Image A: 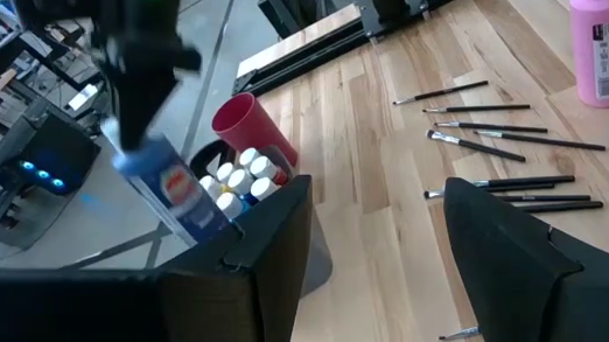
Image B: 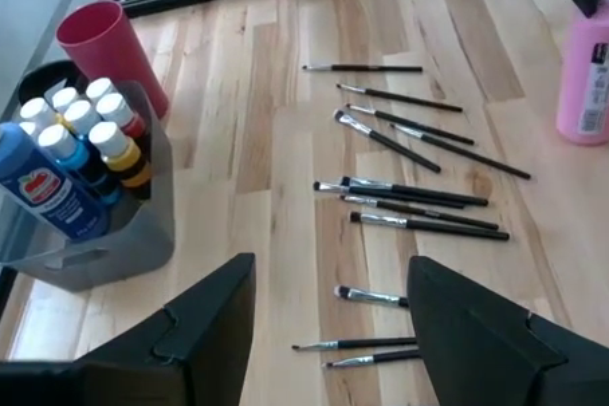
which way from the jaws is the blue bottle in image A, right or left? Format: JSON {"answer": "left"}
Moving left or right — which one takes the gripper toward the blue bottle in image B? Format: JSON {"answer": "left"}
